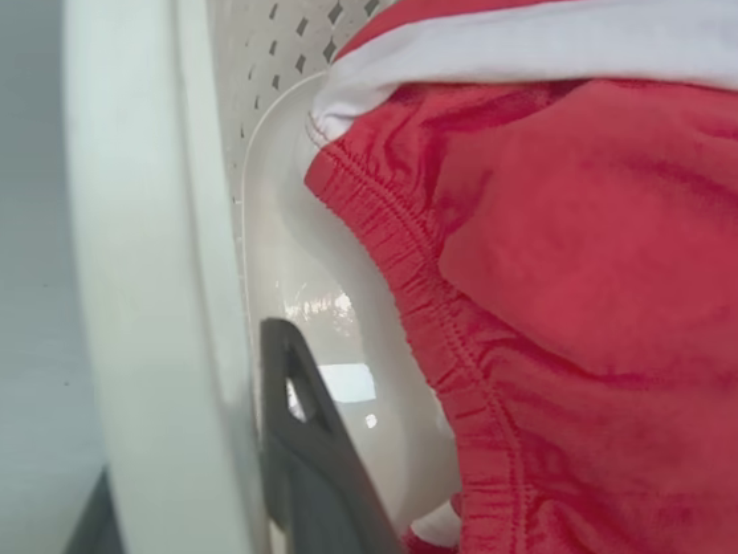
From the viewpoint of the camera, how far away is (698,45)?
17.0 cm

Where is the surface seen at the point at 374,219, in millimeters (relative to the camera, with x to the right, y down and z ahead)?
(1, -15, 173)

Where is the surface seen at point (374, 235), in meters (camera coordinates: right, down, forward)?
(0.001, -0.011, 0.174)

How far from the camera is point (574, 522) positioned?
16.0cm

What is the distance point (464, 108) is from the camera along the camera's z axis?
171 millimetres

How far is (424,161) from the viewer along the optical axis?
17.0 cm

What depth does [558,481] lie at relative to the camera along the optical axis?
6.28 inches

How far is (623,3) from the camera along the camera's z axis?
0.566 feet

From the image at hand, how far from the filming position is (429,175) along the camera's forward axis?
0.17 metres

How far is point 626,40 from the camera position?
17.0 centimetres

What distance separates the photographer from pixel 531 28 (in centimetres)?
17.1

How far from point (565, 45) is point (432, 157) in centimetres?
4.0

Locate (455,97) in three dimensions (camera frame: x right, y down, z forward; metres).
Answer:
(0.021, -0.044, 0.171)
